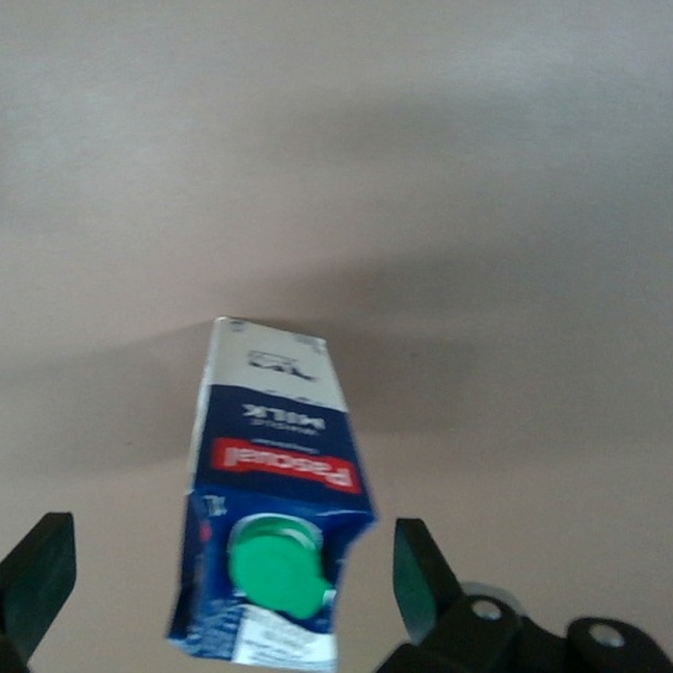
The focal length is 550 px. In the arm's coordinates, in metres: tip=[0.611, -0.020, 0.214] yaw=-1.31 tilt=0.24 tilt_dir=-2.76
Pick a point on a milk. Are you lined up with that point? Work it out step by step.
Milk: pixel (272, 456)
Spot straight below the gripper: (237, 492)
Offset right in the picture ≈ 0.013 m
Offset up in the picture ≈ 0.000 m
Picture right, in the arm's axes = (cos(yaw), sin(yaw)) = (cos(-1.31), sin(-1.31)) = (0.258, -0.966)
Picture up, in the arm's axes = (-sin(yaw), cos(yaw)) = (0.966, 0.258)
Move = offset right × picture right + offset up × picture up = 0.013 × (0.258, -0.966) + 0.000 × (0.966, 0.258) = (0.003, -0.013) m
New position = tip + move = (0.611, -0.020) + (0.003, -0.013) = (0.614, -0.033) m
Distance to move = √(0.003² + (-0.013)²) = 0.013 m
Lined up (within 0.02 m)? 0.013 < 0.02, so yes
